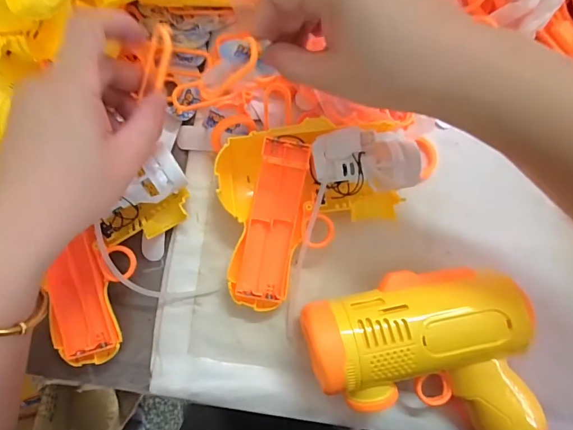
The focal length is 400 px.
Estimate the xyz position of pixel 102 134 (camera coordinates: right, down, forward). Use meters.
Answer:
(-0.092, -0.040, 0.189)

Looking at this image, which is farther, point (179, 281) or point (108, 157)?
point (179, 281)

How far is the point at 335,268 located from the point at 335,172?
2.85 inches

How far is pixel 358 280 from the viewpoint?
0.298 meters

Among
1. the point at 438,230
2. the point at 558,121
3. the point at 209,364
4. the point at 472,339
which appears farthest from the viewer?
the point at 438,230

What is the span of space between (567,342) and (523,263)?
6.3 cm

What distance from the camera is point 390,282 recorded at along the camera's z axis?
26.2 centimetres

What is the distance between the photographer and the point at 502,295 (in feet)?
0.828

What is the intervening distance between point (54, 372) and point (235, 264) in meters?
0.155

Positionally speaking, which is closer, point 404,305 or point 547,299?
point 404,305

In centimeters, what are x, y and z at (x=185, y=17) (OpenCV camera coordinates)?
(-7.9, -15.5, 30.3)

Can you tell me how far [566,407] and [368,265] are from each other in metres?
0.169

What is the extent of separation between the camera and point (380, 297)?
0.835ft

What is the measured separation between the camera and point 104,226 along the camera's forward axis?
0.835 feet

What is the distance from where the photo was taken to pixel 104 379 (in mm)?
272

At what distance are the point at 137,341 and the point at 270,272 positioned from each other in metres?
0.108

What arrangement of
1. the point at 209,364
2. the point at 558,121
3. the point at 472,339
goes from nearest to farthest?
the point at 558,121 → the point at 472,339 → the point at 209,364

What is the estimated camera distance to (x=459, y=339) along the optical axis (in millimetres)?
243

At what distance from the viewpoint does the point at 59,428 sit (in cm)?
42.0

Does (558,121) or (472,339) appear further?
(472,339)

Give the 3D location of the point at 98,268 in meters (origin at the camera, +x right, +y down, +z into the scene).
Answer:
(-0.126, 0.036, 0.256)

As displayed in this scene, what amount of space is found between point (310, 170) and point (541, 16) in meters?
0.192

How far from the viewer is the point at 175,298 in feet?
0.920
